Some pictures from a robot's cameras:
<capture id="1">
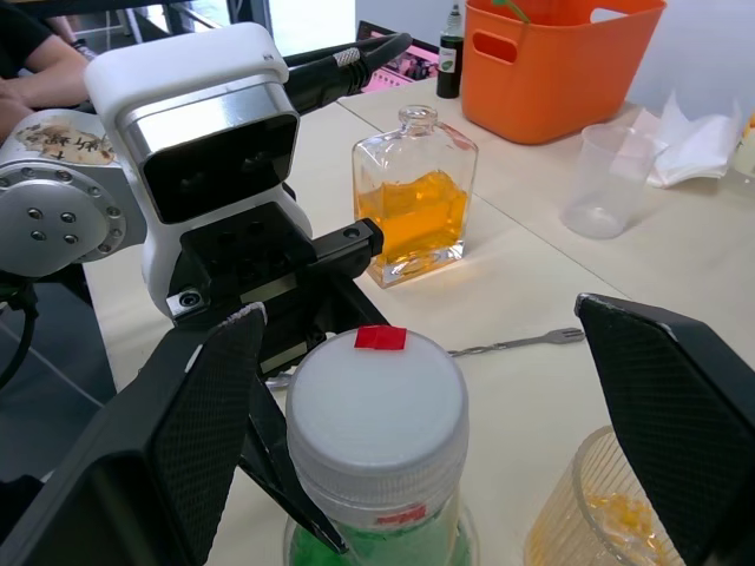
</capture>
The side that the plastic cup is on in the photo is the right.
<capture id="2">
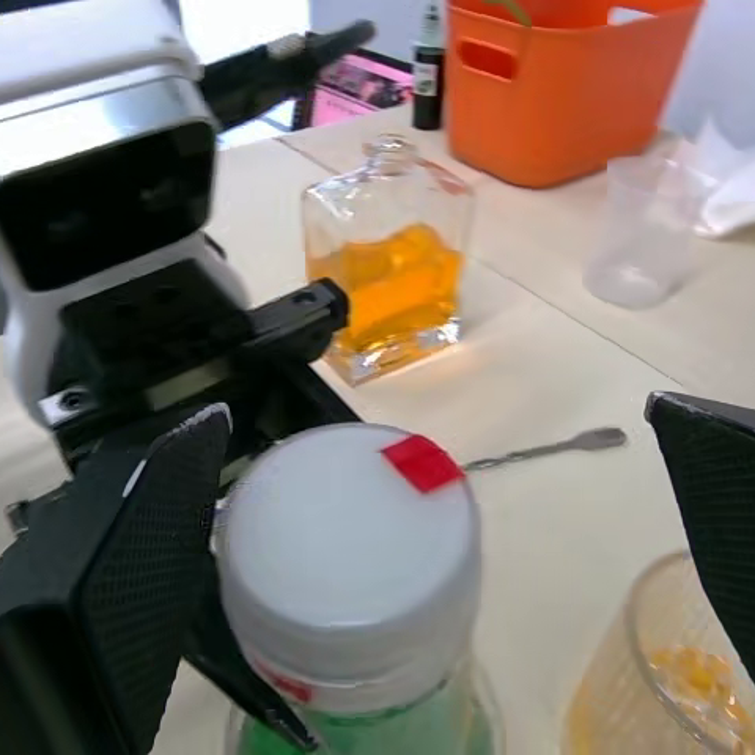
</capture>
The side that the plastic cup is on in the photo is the right.
